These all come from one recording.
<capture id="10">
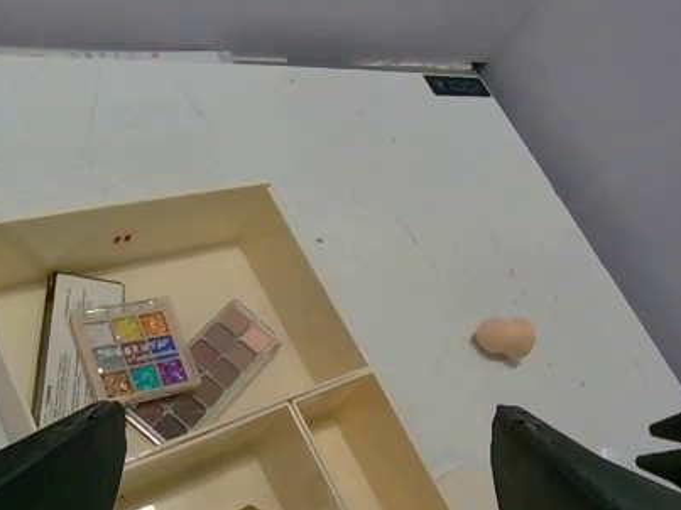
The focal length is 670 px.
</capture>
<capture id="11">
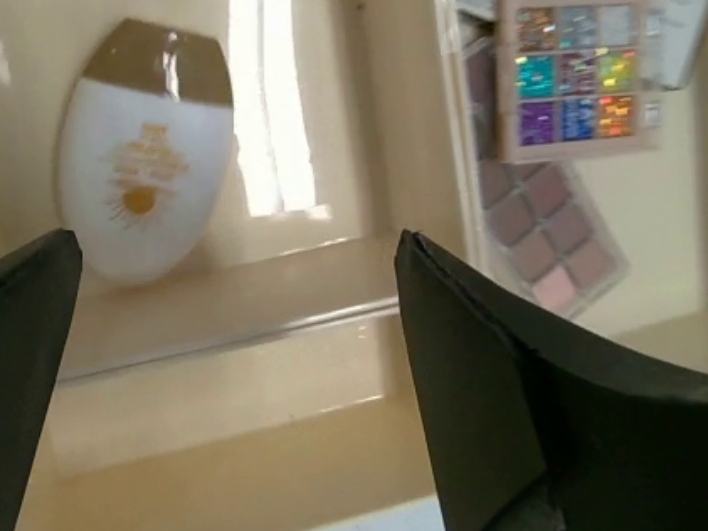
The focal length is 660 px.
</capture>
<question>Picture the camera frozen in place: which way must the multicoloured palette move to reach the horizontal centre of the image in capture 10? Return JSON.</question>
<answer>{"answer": "right"}</answer>
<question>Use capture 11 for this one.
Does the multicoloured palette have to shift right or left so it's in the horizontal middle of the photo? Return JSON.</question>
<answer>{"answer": "left"}</answer>
